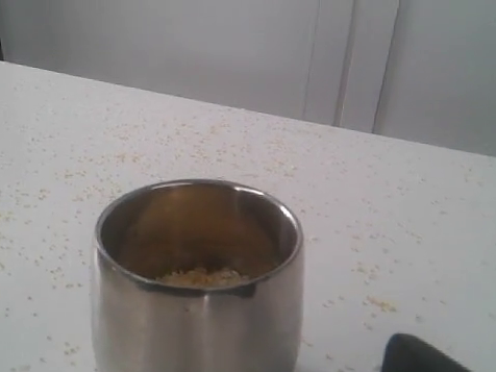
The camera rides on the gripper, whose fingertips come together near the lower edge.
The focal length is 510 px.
TCP to the small steel cup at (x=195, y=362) along tool axis (inches):
1
